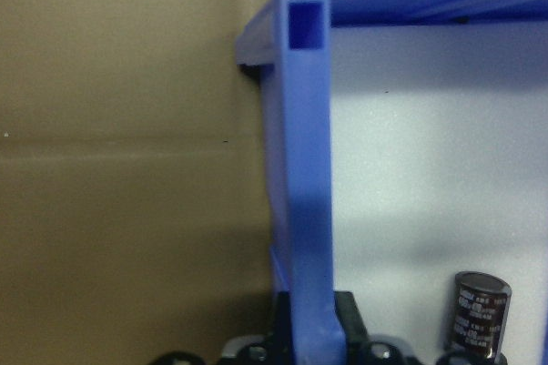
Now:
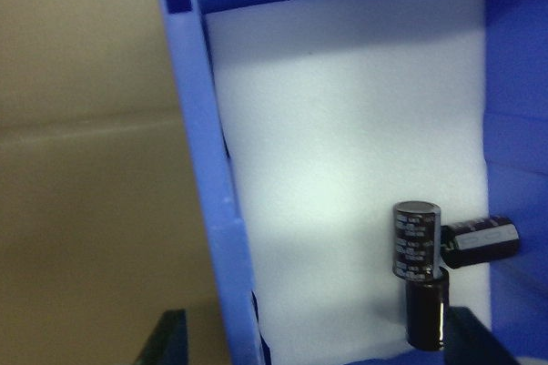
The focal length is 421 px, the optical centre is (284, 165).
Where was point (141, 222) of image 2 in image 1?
[162, 263]
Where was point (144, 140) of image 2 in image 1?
[177, 170]
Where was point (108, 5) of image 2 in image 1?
[154, 10]
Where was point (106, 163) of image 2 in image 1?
[129, 193]
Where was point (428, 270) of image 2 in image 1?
[489, 358]
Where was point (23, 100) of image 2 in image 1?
[40, 111]
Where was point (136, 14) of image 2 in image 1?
[185, 23]
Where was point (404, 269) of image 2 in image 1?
[461, 352]
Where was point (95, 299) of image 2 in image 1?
[98, 346]
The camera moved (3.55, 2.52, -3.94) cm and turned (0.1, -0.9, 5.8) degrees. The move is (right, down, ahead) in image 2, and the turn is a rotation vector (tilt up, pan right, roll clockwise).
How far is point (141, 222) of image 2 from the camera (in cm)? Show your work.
Same point in image 1: (162, 263)
Lens distortion: small
With the camera's turn undone = (162, 263) rotated by (-0.1, 0.9, -5.8) degrees = (180, 275)
Parallax in y = 275 − 222 = 53 px
Pixels from centre = 275 − 165 = 110 px
Depth = (focal length × move down − pixels from centre × move ahead) ÷ parallax = (421 × 2.52 − 110 × (-3.94)) ÷ 53 = (1060.92 − (-433.4)) ÷ 53 = 1494.32 ÷ 53 = 28.2 cm
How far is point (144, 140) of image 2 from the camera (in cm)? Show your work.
Same point in image 1: (177, 170)
Lens distortion: small
With the camera's turn undone = (177, 170) rotated by (-0.1, 0.9, -5.8) degrees = (185, 181)
Parallax in x = 185 − 144 = 41 px
Pixels from centre = 185 − 284 = -99 px
Depth = (focal length × move right − pixels from centre × move ahead) ÷ parallax = (421 × 3.55 − (-99) × (-3.94)) ÷ 41 = (1494.55 − 390.06) ÷ 41 = 1104.49 ÷ 41 = 26.9 cm
